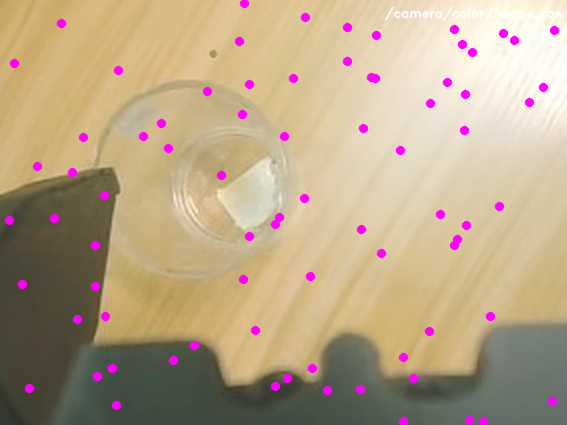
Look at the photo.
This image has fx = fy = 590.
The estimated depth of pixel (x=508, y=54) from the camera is 28 centimeters.
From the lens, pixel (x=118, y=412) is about 5 centimeters away.
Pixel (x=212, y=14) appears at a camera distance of 30 centimeters.
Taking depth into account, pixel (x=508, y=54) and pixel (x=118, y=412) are 27 centimeters apart.
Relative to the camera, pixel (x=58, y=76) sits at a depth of 31 centimeters.
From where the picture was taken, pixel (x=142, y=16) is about 30 centimeters away.
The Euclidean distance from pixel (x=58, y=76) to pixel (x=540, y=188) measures 25 centimeters.
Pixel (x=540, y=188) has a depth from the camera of 28 centimeters.
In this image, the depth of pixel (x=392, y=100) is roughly 29 centimeters.
